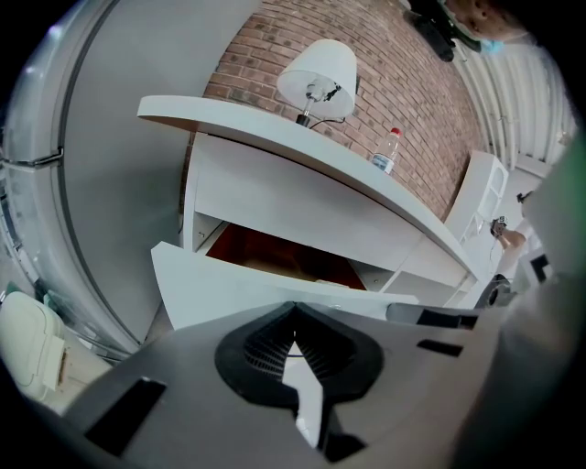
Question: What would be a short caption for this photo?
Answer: A gripper facing white furniture

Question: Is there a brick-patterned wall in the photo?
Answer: Yes, there is.

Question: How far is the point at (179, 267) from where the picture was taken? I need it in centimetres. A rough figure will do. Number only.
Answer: 9

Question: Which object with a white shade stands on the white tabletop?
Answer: A lamp

